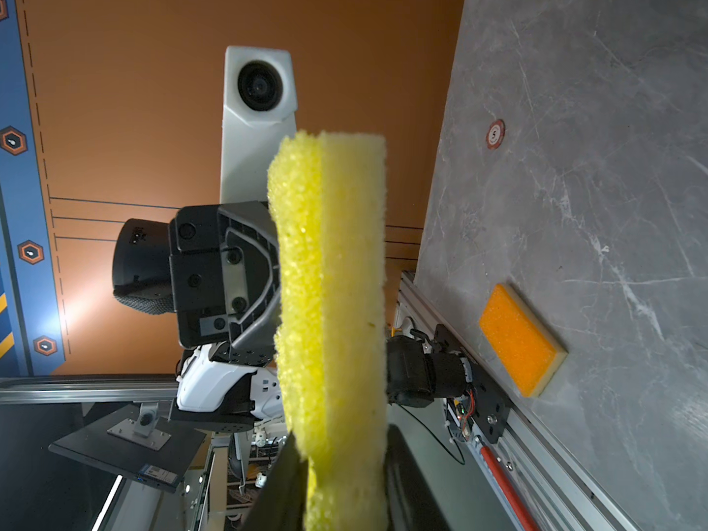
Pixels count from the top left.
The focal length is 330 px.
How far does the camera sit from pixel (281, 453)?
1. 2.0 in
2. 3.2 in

2. 3.2 in

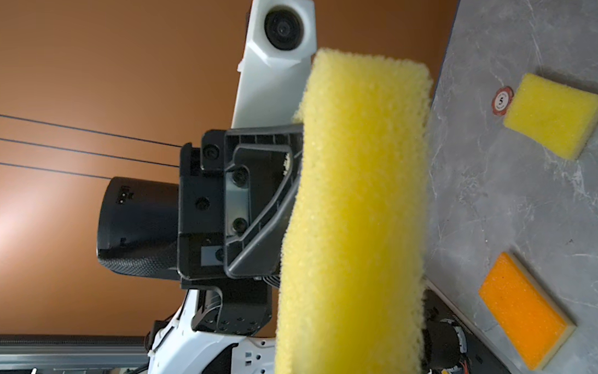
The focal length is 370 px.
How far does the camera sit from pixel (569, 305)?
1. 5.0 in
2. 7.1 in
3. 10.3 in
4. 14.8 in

4. 14.8 in

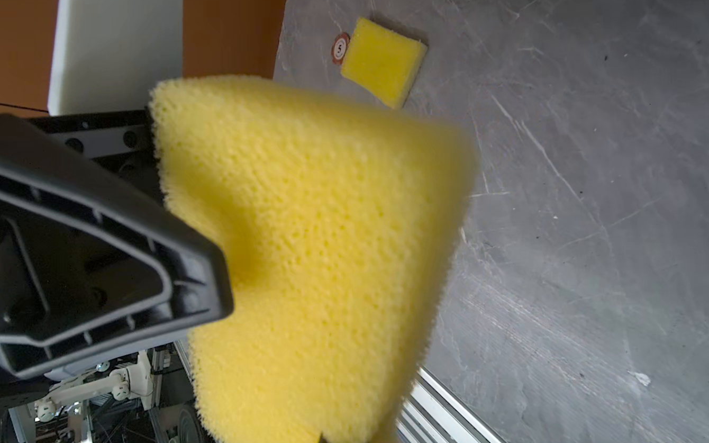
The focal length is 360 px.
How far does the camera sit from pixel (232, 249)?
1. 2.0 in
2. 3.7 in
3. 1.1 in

2. 3.7 in

